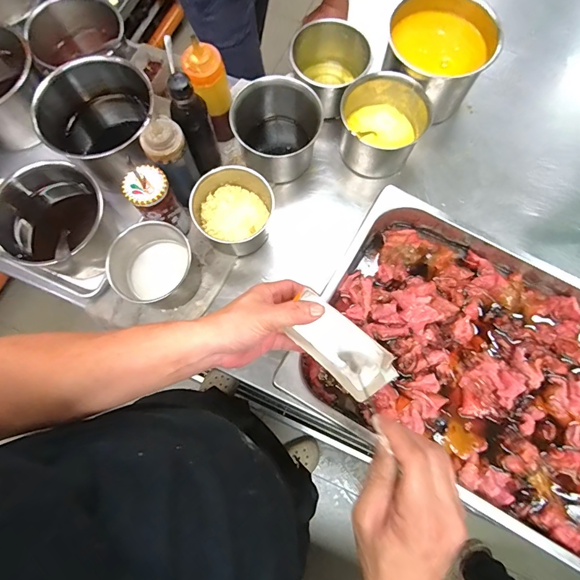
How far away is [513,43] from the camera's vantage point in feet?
2.48

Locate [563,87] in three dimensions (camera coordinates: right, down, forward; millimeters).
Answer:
(534, -396, 736)

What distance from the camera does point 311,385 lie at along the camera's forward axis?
516mm

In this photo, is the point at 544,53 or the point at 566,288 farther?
the point at 544,53

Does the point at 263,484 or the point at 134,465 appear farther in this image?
the point at 263,484

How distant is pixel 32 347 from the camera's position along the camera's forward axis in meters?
0.35

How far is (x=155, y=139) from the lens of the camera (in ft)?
1.62

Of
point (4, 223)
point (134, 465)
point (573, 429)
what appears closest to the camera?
point (134, 465)

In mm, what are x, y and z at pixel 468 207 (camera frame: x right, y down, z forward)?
(311, -143, 656)

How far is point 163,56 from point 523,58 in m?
0.70

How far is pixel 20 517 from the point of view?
8.45 inches

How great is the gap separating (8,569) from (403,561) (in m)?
0.23

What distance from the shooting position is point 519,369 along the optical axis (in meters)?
0.50

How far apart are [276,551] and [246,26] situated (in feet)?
3.56

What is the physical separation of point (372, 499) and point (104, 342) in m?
0.28

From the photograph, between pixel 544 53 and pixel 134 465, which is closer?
pixel 134 465

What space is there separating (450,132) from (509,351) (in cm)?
42.4

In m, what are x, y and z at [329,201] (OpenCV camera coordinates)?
(0.071, -0.156, 0.667)

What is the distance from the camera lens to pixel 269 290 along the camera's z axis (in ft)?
1.39

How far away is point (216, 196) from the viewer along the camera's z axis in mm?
607

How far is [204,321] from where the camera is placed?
381mm

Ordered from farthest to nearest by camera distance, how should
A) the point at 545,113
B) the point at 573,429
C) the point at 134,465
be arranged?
the point at 545,113 > the point at 573,429 > the point at 134,465

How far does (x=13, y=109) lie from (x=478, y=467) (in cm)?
88.1
